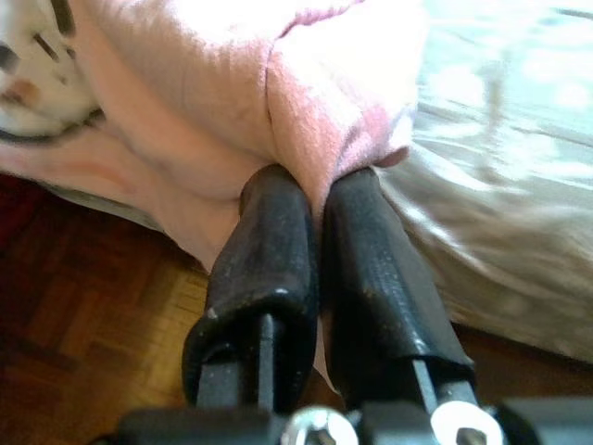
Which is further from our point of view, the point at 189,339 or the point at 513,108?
the point at 513,108

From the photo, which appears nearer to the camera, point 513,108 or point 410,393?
point 410,393

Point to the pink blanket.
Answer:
(306, 110)

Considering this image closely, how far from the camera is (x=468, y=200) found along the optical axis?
0.32 metres

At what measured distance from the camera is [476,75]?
33.5 centimetres

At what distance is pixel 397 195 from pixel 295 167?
27.3 centimetres

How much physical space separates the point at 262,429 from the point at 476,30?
40.3 cm

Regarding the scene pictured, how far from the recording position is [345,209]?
6.4 centimetres

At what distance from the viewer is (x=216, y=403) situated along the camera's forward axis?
0.07m

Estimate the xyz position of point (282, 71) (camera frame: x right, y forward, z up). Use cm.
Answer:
(-0.2, 7.5, 3.0)

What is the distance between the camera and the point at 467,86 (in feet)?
1.09

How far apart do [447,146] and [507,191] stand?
0.06 m

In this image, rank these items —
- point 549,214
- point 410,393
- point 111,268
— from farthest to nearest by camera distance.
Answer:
point 111,268 → point 549,214 → point 410,393

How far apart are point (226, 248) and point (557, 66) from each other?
40.3 cm

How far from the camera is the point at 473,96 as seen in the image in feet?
1.08

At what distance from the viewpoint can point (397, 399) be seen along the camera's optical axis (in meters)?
0.07

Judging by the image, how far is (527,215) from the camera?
316 mm

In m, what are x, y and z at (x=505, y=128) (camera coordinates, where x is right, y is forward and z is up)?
(0.188, 0.324, 0.081)
